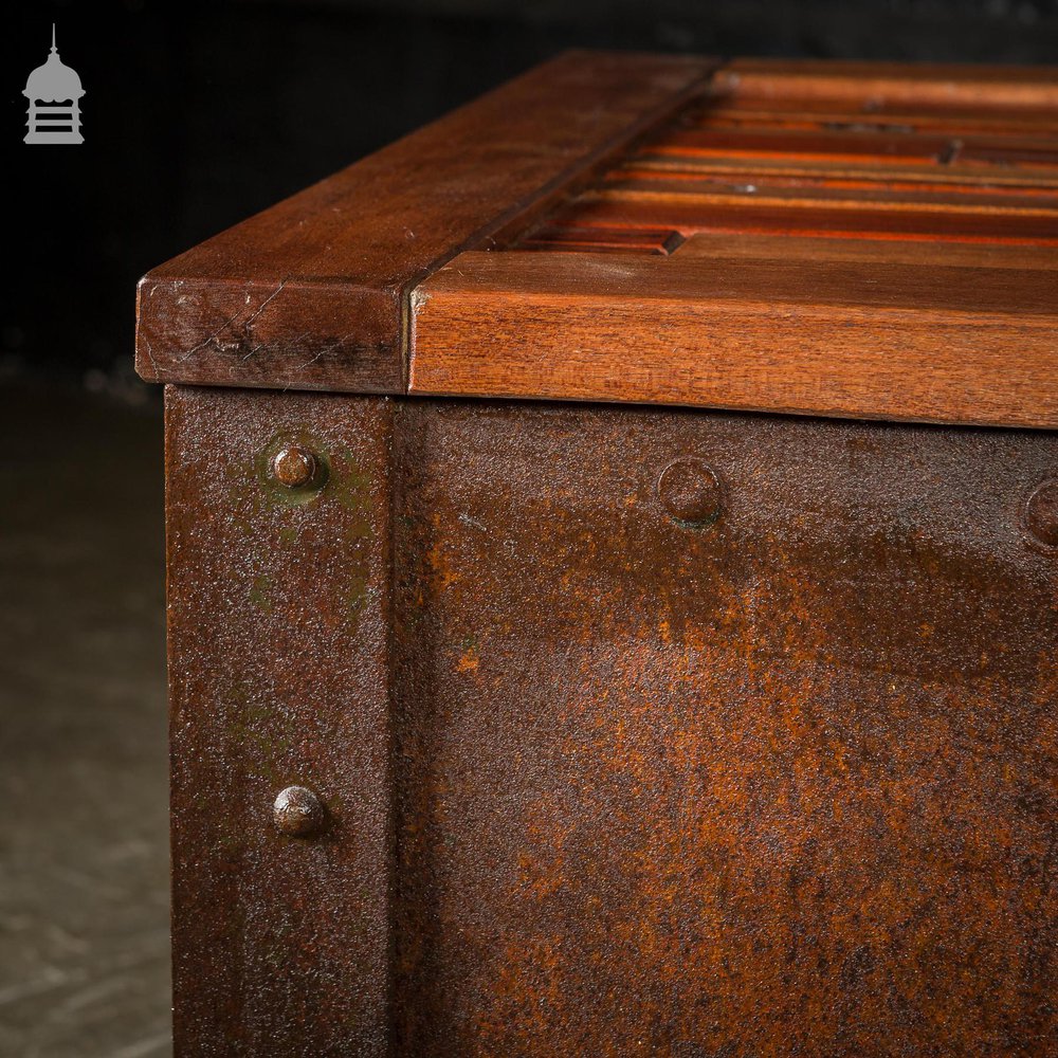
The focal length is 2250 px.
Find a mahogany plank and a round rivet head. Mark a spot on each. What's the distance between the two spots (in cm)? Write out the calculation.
Mahogany plank: pixel (390, 230), depth ≈ 87.8 cm
Round rivet head: pixel (691, 492), depth ≈ 79.5 cm
Difference in the image plane ≈ 15.2 cm
Depth difference = 87.8 - 79.5 = 8.3 cm
Straight-line distance = √(difference in the image plane² + depth difference²) = √(15.2² + 8.3²) = 17.3 cm
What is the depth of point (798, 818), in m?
0.812
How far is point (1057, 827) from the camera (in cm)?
79.4
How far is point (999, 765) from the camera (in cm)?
79.3
